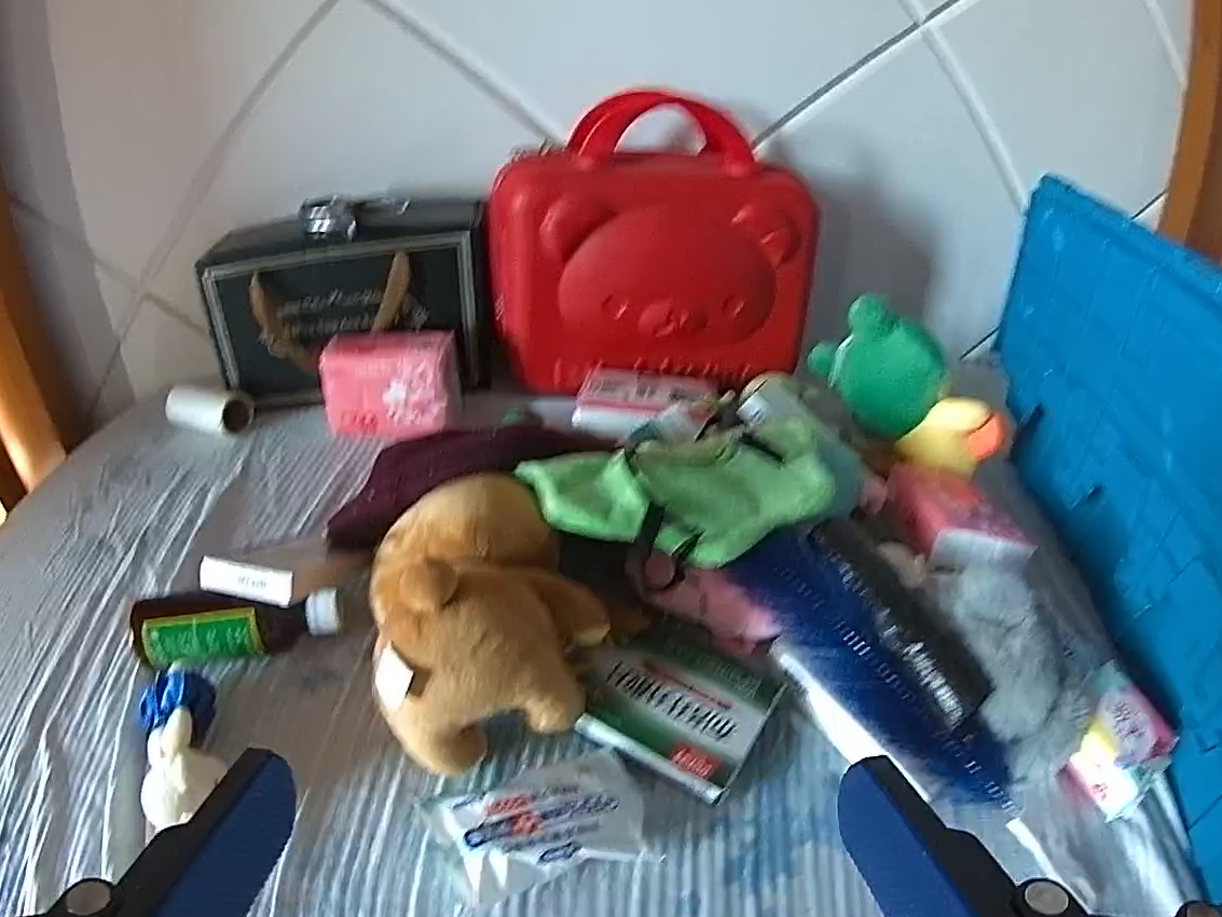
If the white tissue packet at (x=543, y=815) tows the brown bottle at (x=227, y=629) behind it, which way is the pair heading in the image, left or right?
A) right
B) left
A
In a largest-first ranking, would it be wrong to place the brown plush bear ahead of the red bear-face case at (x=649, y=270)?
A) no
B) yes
B
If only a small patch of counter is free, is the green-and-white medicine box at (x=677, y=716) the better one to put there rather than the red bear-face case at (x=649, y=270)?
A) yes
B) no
A
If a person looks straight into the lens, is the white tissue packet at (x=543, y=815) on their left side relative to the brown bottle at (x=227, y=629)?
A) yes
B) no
A
